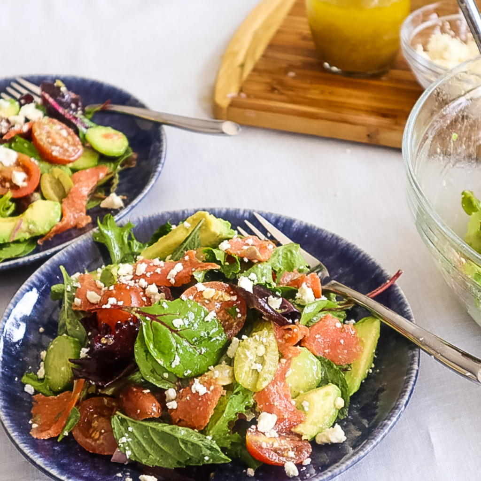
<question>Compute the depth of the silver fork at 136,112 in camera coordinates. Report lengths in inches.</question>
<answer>27.4</answer>
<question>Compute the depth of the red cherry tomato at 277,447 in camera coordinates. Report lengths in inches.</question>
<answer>17.1</answer>
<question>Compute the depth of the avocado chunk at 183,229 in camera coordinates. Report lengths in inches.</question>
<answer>20.8</answer>
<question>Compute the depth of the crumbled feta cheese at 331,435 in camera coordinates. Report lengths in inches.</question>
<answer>17.4</answer>
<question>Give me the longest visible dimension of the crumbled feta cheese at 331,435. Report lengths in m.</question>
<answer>0.015</answer>
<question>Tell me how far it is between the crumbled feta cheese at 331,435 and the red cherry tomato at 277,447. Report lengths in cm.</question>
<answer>3.0</answer>
